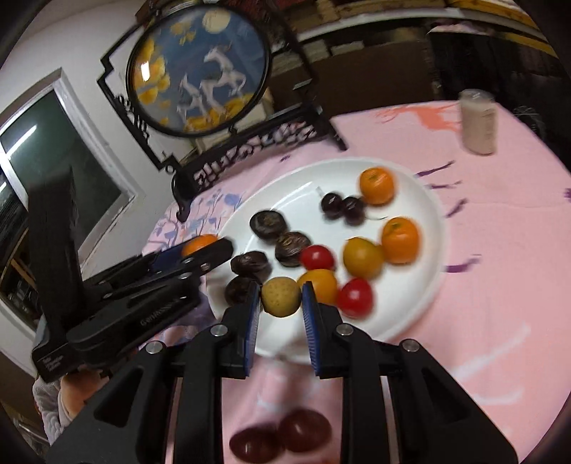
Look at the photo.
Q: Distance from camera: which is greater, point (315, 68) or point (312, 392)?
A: I'd go with point (315, 68).
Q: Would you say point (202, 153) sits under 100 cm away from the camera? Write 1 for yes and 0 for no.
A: 1
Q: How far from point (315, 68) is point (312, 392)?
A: The distance is about 117.5 cm.
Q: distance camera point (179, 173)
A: Roughly 45.9 cm from the viewpoint.
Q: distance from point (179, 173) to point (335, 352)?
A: 50.1 cm
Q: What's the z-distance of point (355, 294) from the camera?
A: The camera is 15.1 cm from point (355, 294).
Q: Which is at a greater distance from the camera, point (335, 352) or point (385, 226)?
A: Point (385, 226) sits farther back.
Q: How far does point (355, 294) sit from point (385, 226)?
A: roughly 6.5 cm
